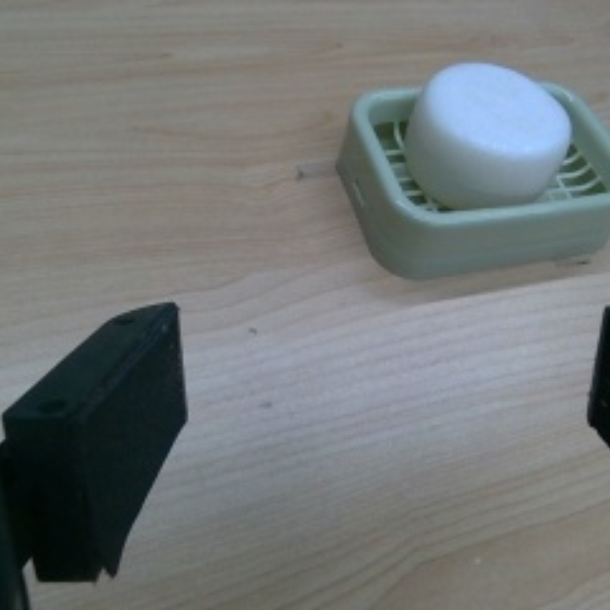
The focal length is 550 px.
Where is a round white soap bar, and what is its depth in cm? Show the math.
Location: (486, 143)
Edge pixels: (407, 135), (570, 135)
Size in the image = 570 - 407 = 163 px
Real size ≈ 6.5 cm
Depth = focal length × real size / size in the image = 550 × 6.5 / 163 = 21.9 cm
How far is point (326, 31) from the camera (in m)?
0.327
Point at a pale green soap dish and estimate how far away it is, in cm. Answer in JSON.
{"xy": [430, 242], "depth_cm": 21.8}
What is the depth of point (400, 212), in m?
0.213
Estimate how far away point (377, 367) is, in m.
0.210
